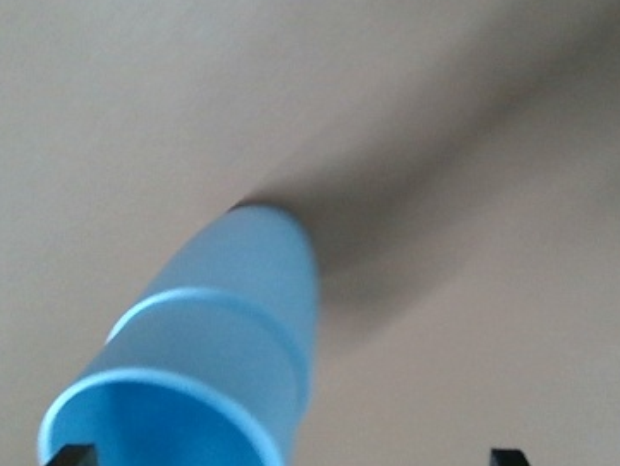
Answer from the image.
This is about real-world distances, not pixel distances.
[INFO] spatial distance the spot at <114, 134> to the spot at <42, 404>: 18.9 cm
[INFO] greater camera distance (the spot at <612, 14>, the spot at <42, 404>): the spot at <42, 404>
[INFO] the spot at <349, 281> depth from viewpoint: 34.7 cm
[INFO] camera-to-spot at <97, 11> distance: 30.1 cm
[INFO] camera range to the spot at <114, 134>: 32.7 cm
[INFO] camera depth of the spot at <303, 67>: 30.0 cm
